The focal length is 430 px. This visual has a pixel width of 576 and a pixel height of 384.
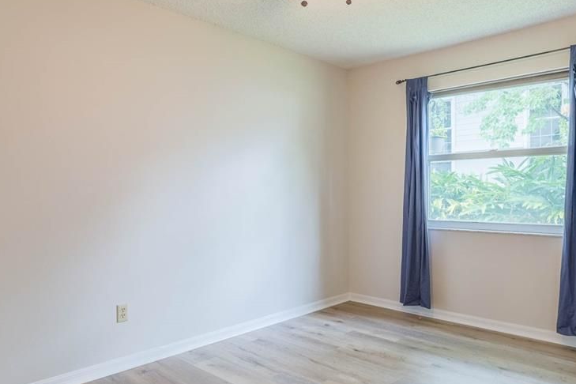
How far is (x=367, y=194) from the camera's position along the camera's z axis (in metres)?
4.44

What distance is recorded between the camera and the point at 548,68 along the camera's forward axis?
317 cm

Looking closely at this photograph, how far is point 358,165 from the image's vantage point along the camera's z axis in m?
4.52

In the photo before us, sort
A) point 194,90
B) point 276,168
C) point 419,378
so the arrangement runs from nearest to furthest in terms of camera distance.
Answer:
point 419,378 → point 194,90 → point 276,168

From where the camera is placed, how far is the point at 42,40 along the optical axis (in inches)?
104

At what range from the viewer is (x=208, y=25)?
3400 mm

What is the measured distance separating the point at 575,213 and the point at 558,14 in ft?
4.79

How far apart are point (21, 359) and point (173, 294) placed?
0.95 m

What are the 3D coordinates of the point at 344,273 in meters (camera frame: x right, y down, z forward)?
(0.62, 0.88, 4.59)

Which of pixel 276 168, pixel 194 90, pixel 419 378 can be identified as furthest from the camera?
pixel 276 168

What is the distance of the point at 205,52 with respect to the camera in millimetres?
3380

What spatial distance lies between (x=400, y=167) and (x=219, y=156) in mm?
1777

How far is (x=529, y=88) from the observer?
10.9ft

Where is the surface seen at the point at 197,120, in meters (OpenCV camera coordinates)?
(-0.67, -0.54, 3.33)

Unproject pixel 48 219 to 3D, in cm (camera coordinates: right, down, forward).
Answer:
(-139, 16, 263)

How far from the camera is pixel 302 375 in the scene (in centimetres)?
269

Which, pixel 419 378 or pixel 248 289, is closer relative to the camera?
pixel 419 378

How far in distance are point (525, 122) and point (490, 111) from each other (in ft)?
1.03

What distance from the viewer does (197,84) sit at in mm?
3333

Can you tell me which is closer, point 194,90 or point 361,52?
point 194,90

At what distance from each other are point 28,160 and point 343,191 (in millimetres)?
2887

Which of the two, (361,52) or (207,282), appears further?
(361,52)

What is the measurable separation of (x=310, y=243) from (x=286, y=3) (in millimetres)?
2207
